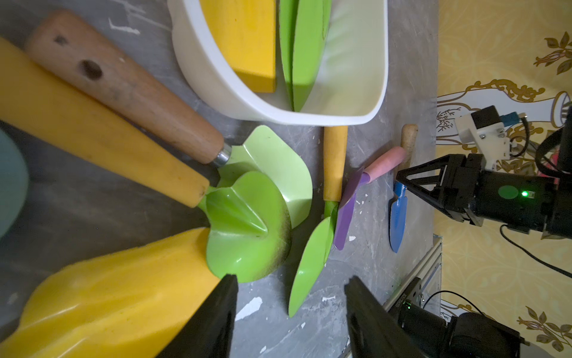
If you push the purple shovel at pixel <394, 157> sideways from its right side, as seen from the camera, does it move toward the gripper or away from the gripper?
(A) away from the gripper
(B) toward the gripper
(B) toward the gripper
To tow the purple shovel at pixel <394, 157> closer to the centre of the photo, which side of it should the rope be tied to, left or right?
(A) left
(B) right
(A) left
